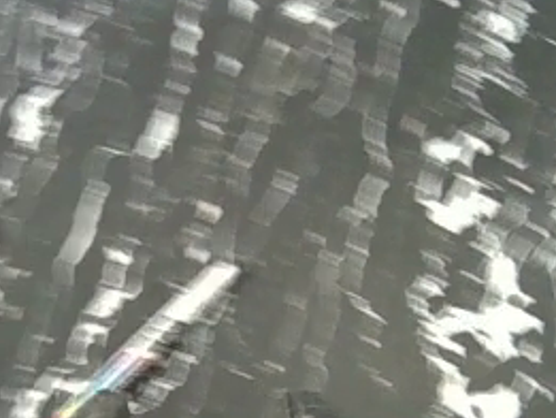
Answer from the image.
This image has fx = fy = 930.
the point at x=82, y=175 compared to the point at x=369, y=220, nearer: The point at x=369, y=220
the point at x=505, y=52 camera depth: 0.389 m
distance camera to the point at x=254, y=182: 0.448 m
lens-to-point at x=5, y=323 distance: 0.527 m
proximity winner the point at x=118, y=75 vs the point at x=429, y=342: The point at x=429, y=342
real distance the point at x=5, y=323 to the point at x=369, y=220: 0.244 m
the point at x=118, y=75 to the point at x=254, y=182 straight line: 0.145 m
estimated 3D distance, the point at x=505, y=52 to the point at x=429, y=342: 0.124 m
